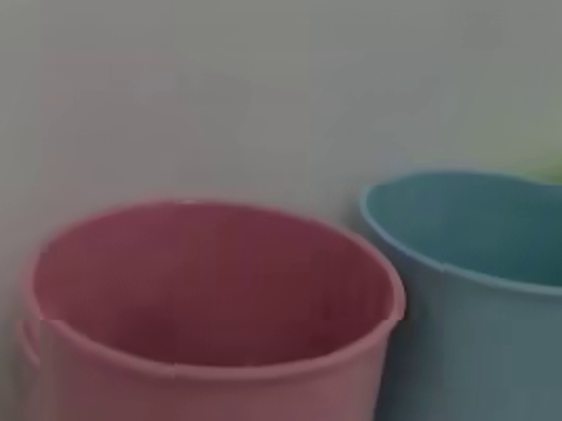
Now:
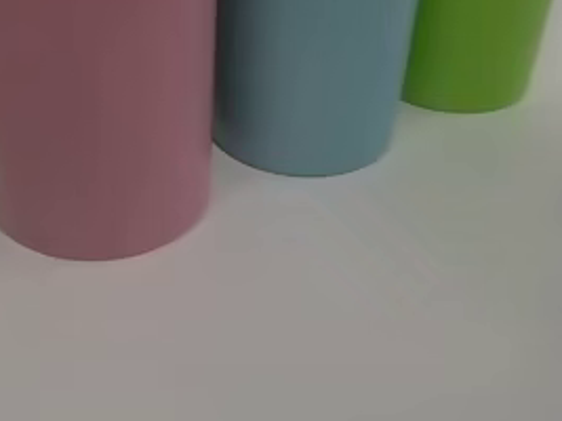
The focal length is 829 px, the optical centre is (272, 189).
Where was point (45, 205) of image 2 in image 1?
out of view
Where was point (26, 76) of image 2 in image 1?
out of view
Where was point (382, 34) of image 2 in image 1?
out of view
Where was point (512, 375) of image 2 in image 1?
out of view
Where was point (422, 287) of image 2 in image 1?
out of view
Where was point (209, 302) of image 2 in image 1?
out of view
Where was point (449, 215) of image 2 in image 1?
out of view
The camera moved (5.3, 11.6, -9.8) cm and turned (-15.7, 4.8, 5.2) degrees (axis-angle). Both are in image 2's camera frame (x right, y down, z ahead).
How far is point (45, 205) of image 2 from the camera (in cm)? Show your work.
Same point in image 1: out of view, so can't triangulate
Depth by eye ~ 51.3 cm
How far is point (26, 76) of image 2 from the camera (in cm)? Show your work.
Same point in image 1: out of view, so can't triangulate
Depth by eye ~ 45.5 cm
